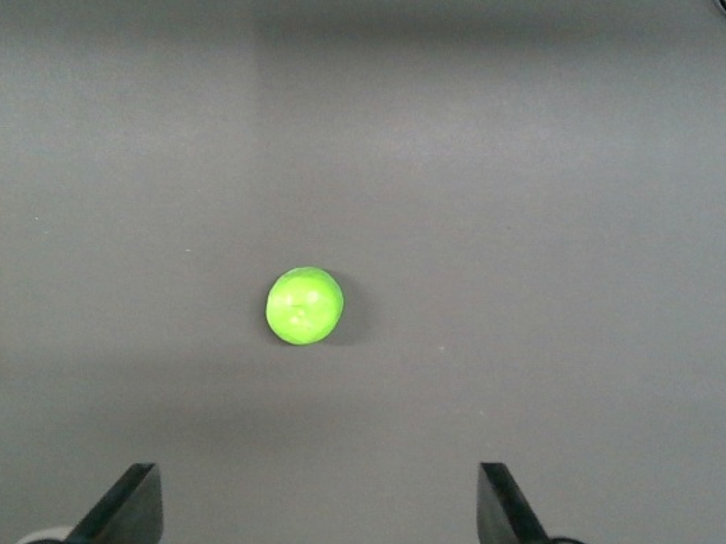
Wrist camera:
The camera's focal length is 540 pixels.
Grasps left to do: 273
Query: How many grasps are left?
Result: 273 grasps
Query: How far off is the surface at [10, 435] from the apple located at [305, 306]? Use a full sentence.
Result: The distance separating the apple located at [305, 306] and the surface at [10, 435] is roughly 39.3 centimeters.
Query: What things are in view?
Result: A shiny green apple-like ball on a plain grey surface, with two dark gripper fingers at the bottom edge.
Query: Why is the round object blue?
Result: It isn't blue; the round object is bright green.
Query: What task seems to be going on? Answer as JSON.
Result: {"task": "reaching to pick up the round green object", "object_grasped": false}
